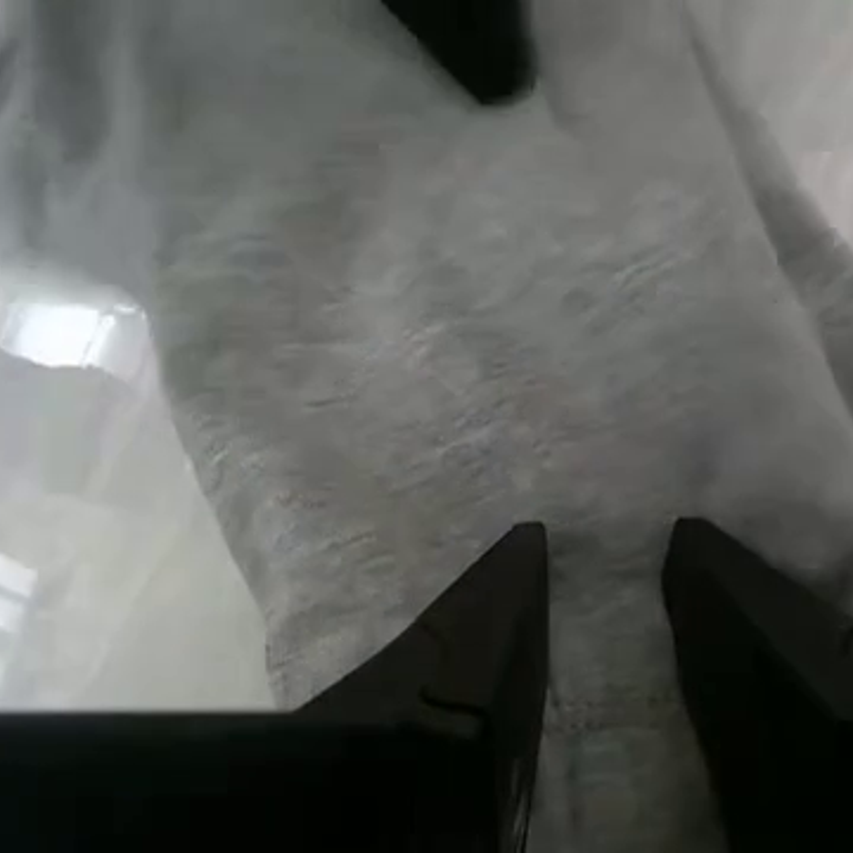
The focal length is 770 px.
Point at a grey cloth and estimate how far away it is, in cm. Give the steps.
Position in the image: (517, 311)
Opposite edges: (239, 563), (795, 189)
Size in the image = √((795 - 239)² + (563 - 189)²) = 670 px
Actual size ≈ 10.1 cm
Depth = focal length × actual size / size in the image = 770 × 10.1 / 670 = 11.6 cm
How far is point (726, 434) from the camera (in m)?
0.106
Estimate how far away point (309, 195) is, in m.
0.130
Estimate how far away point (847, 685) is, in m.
0.062
